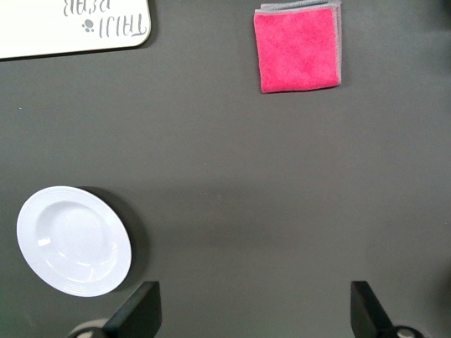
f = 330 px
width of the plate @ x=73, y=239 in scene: 220 mm
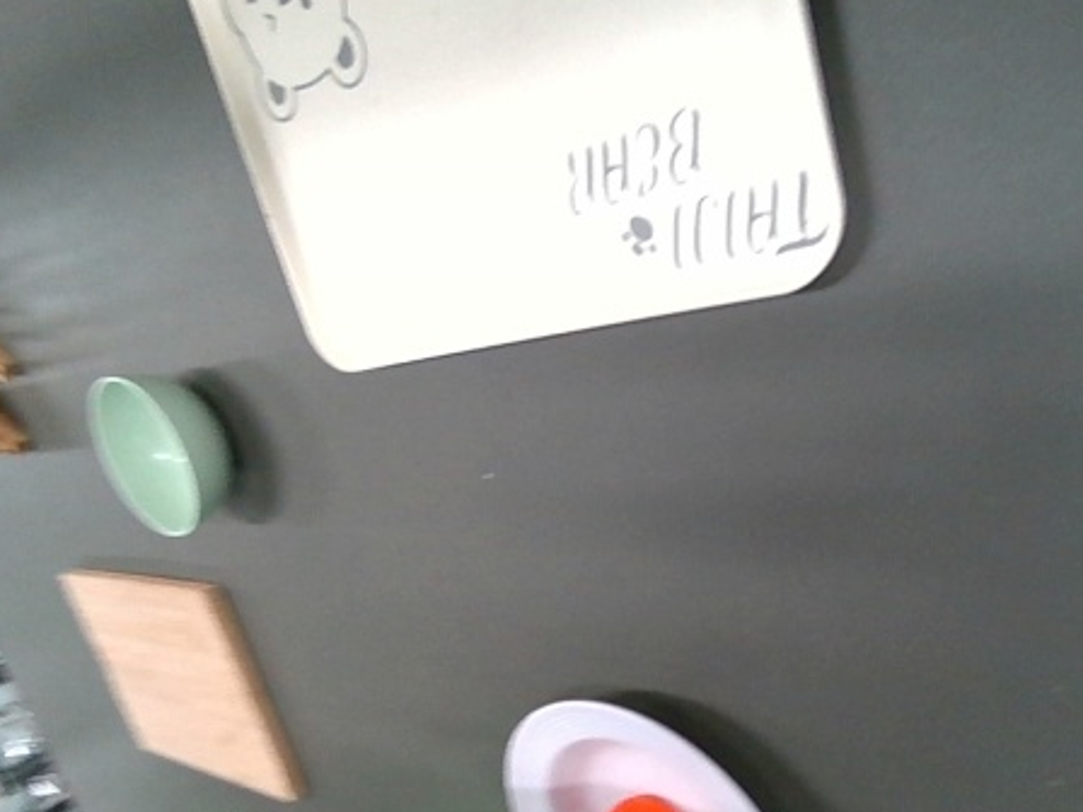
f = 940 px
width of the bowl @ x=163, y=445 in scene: 138 mm
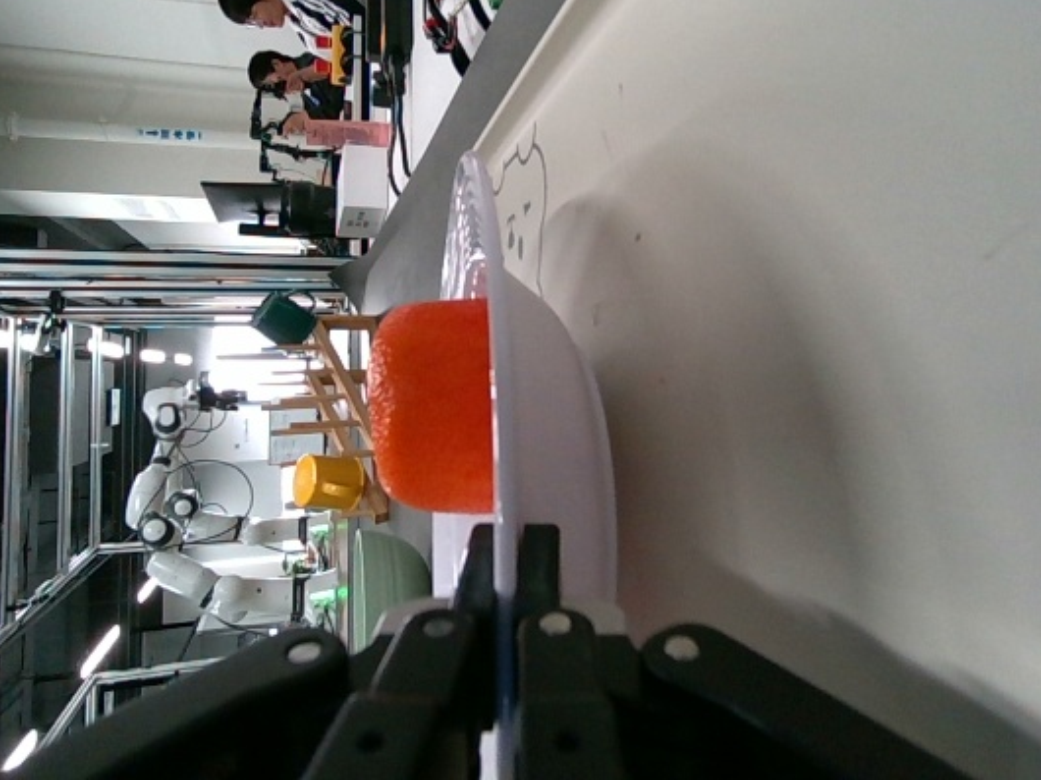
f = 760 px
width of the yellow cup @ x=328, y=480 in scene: 63 mm
